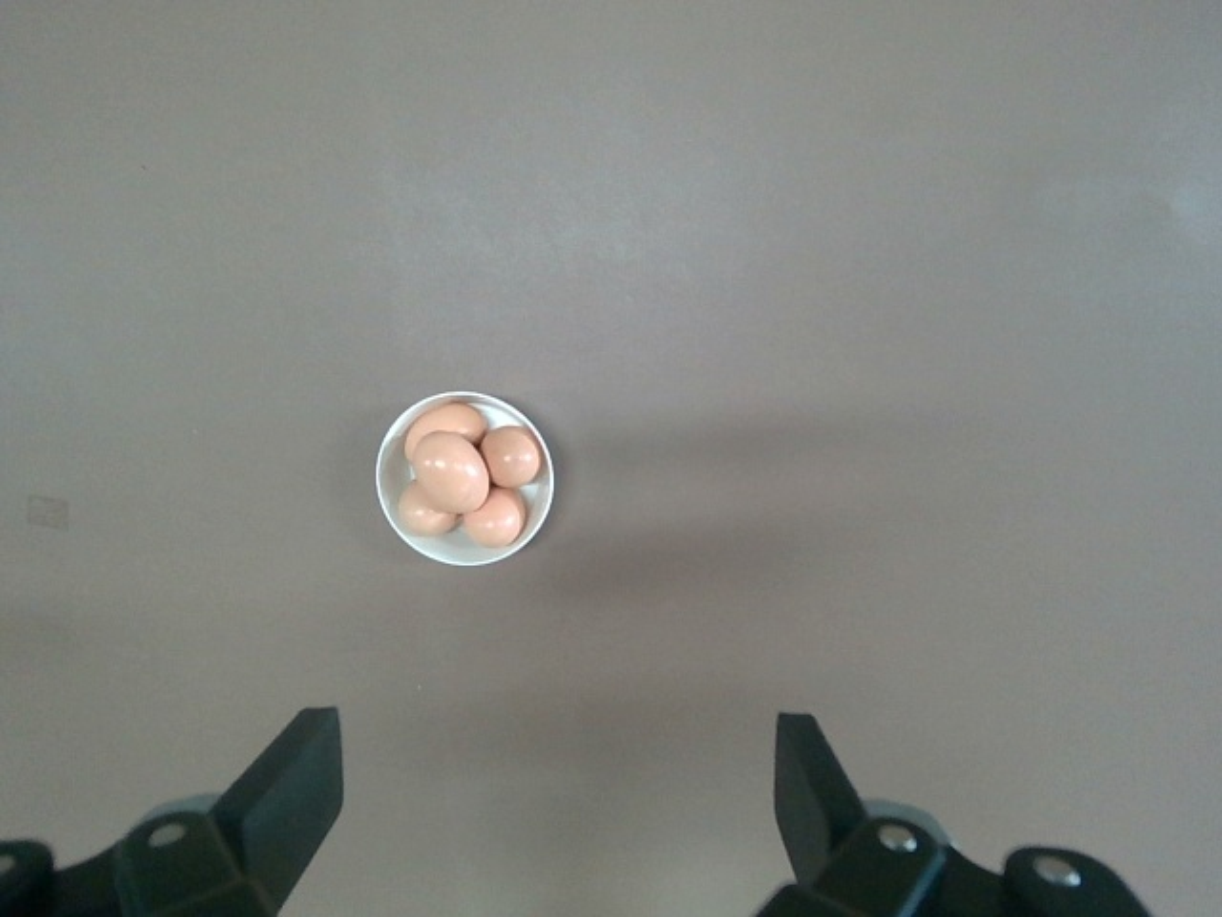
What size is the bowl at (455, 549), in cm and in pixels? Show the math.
Actual span ≈ 12.0 cm
Opposite edges: (377, 478), (552, 478)
Span in pixels = 552 - 377 = 175 px
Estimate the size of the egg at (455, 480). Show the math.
Actual span ≈ 6.0 cm
Opposite edges: (431, 432), (470, 510)
Span in pixels = √((470 - 431)² + (510 - 432)²) = 87 px
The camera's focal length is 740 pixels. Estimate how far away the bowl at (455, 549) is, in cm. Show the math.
Distance = focal length · actual span / span in pixels = 740 · 12.0 / 175 = 50.7 cm
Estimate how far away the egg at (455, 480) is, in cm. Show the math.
Distance = focal length · actual span / span in pixels = 740 · 6.0 / 87 = 51.0 cm
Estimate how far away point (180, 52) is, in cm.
48.7
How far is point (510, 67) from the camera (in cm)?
49.0
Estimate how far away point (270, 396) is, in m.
0.529
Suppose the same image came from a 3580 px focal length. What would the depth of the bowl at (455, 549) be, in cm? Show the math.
Distance = focal length · actual span / span in pixels = 3580 · 12.0 / 175 = 245.5 cm
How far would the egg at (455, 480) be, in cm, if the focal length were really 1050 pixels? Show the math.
Distance = focal length · actual span / span in pixels = 1050 · 6.0 / 87 = 72.4 cm
